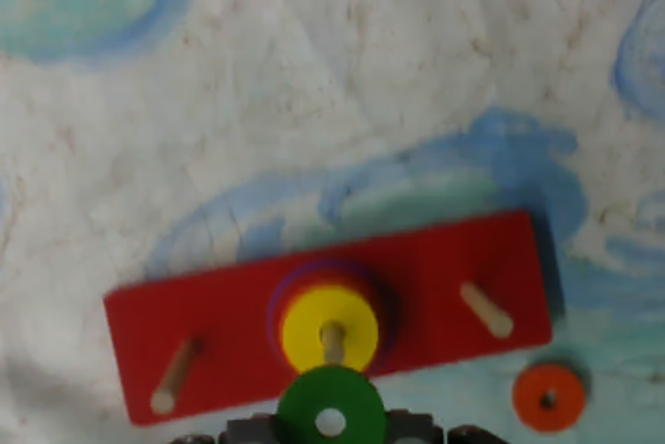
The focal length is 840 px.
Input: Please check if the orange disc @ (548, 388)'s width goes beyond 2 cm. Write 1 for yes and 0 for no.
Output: 1
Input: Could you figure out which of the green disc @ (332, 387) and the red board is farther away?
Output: red board
